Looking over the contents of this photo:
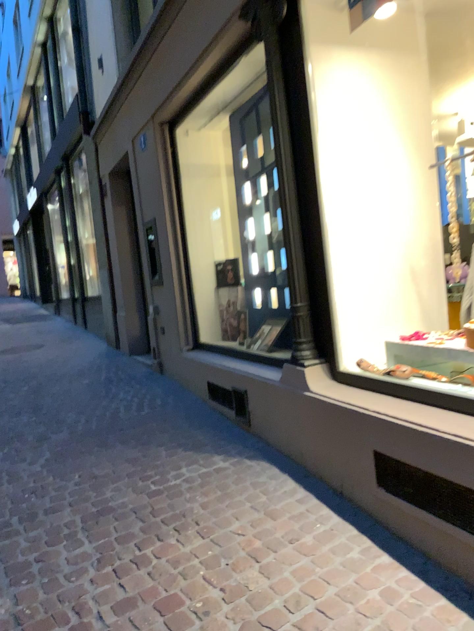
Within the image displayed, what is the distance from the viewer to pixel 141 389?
487 centimetres

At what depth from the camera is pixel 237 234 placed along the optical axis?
4676 mm

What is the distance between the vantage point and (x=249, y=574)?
205cm

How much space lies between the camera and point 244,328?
462 cm

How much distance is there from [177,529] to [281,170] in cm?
188

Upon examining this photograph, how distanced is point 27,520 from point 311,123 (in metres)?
2.51

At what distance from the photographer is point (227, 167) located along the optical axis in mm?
4887

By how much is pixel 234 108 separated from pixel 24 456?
299 cm

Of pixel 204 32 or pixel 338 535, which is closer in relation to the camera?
pixel 338 535

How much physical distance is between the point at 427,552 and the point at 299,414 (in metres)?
1.00

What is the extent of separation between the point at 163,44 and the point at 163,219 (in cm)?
143

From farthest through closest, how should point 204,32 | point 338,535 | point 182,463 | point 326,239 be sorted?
point 204,32, point 182,463, point 326,239, point 338,535

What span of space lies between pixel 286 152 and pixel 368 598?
6.90 feet

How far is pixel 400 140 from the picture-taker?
295 centimetres

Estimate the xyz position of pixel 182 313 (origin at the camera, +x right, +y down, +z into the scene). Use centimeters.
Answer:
(-49, 4, 482)

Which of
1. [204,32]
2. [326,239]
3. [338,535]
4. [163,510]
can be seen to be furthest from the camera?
[204,32]

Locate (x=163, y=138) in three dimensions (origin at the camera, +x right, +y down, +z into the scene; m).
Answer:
(-0.65, -1.52, 4.69)

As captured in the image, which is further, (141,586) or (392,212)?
(392,212)

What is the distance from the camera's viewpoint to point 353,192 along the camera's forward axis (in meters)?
2.83

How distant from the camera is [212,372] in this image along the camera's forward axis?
4.18 metres

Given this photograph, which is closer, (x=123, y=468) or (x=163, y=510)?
(x=163, y=510)

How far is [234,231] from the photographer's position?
4.85 metres

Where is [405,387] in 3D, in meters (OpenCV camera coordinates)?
(0.74, 0.34, 2.31)
